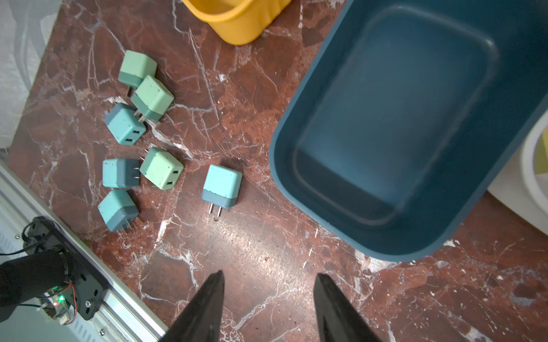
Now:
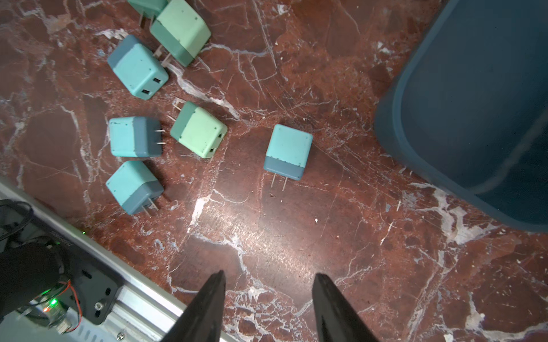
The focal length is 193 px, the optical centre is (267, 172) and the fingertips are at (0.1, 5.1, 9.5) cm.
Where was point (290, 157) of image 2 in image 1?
[219, 190]
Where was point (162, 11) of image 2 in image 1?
[138, 86]
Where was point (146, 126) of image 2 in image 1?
[125, 165]
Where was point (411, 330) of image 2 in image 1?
out of view
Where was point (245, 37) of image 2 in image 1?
[197, 98]
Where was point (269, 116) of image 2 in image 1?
[213, 156]
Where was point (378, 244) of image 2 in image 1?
[300, 267]
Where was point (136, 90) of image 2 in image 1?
[121, 139]
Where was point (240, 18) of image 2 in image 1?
[194, 85]
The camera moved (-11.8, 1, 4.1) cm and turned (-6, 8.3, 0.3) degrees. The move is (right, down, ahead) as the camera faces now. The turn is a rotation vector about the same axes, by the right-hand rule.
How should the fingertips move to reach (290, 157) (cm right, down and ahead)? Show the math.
Same point in image 1: (219, 190)
Lens distortion: small
Corrected for the turn = (219, 190) rotated by (6, -8.3, -0.3) degrees = (188, 170)
Parallax in x = 188 - 290 = -102 px
Pixels from centre = 188 - 267 = -79 px
Depth = (focal length * move right - pixels from centre * move ahead) / parallax = (193 * (-11.8) - (-79) * 4.1) / (-102) = (-2277.4 - (-323.9)) / (-102) = -1953.5 / (-102) = 19.2 cm
Right of the camera = (x - centre x) * depth / focal length = (290 - 267) * 19.2 / 193 = 2.3 cm
Down from the camera = (y - centre y) * depth / focal length = (157 - 172) * 19.2 / 193 = -1.5 cm
Offset = (right, down, depth) - fingertips = (2.3, -1.5, 19.2) - (0.1, 5.1, 9.5) = (2.2, -6.6, 9.7) cm
Between the fingers? no
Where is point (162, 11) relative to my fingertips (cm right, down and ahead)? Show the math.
Same point in image 1: (138, 86)
Lens distortion: small
Corrected for the turn = (138, 86) rotated by (6, -8.3, -0.3) degrees = (82, 48)
Parallax in x = 82 - 162 = -80 px
Pixels from centre = 82 - 267 = -185 px
Depth = (focal length * move right - pixels from centre * move ahead) / parallax = (193 * (-11.8) - (-185) * 4.1) / (-80) = (-2277.4 - (-758.5)) / (-80) = -1518.9 / (-80) = 19.0 cm
Right of the camera: about -10.4 cm
Down from the camera: about -14.8 cm
Offset = (right, down, depth) - fingertips = (-10.4, -14.8, 19.0) - (0.1, 5.1, 9.5) = (-10.5, -19.9, 9.5) cm
Between the fingers? no
